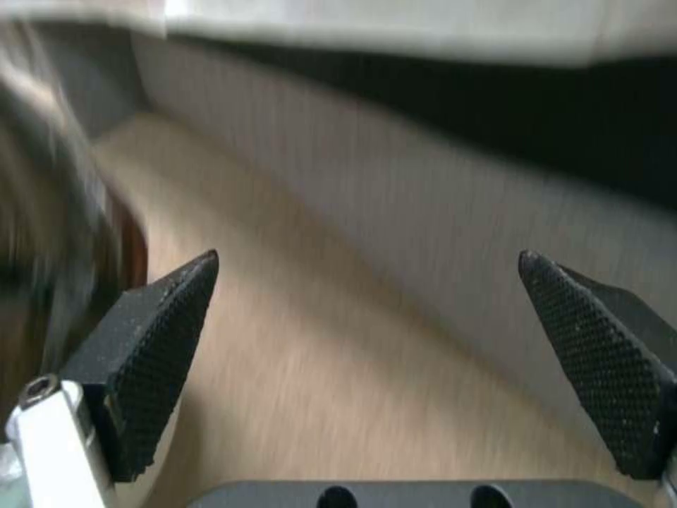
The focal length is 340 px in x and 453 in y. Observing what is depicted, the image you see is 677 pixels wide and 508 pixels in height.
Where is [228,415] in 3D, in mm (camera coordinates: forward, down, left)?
(378, 133, 121)

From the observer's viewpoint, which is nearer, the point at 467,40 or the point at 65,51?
the point at 467,40

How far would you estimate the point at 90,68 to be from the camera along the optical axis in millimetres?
658

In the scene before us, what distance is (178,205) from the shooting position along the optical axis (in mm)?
597

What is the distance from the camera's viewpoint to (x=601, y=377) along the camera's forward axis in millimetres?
86

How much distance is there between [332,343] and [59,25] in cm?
63.6

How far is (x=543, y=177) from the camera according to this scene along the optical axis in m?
0.276

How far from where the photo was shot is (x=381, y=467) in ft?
1.121

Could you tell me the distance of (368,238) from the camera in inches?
18.70

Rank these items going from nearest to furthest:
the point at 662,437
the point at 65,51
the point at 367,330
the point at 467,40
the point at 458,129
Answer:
the point at 662,437, the point at 467,40, the point at 458,129, the point at 367,330, the point at 65,51

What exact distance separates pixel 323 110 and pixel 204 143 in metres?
0.365

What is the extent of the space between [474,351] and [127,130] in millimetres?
754

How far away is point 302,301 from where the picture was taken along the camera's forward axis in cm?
46.3

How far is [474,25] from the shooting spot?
20.2cm

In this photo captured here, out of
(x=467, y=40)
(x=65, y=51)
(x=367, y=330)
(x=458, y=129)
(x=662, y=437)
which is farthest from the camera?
(x=65, y=51)

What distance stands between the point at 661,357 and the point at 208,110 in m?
0.705

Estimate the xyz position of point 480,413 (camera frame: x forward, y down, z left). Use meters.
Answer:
(0.372, 0.130, -0.155)

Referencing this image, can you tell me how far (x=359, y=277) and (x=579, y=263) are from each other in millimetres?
264

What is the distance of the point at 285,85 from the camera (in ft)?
1.541

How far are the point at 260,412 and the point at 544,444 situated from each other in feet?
0.990

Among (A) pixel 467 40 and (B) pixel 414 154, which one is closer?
(A) pixel 467 40

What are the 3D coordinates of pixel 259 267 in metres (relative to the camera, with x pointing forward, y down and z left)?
(0.501, 0.015, 0.115)

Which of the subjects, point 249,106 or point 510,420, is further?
point 249,106
